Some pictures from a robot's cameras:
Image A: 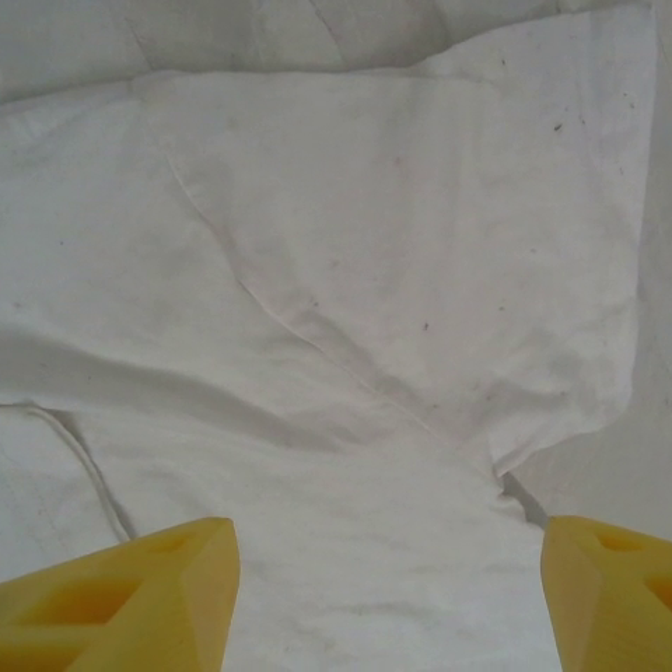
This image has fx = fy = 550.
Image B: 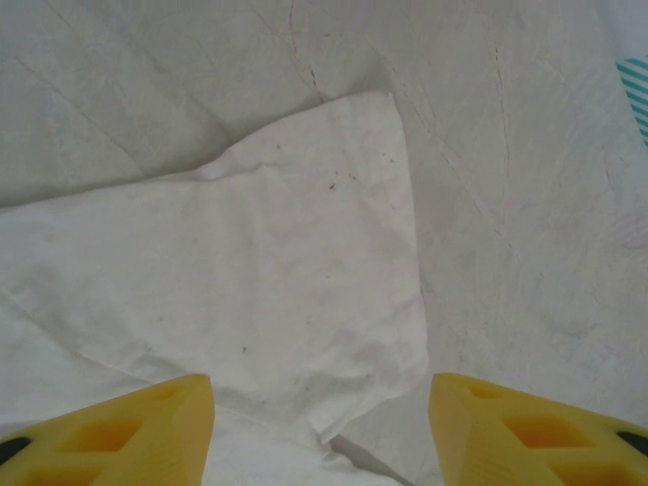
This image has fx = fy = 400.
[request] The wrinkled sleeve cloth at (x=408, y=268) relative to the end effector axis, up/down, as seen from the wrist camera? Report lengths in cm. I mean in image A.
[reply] 0.5 centimeters up
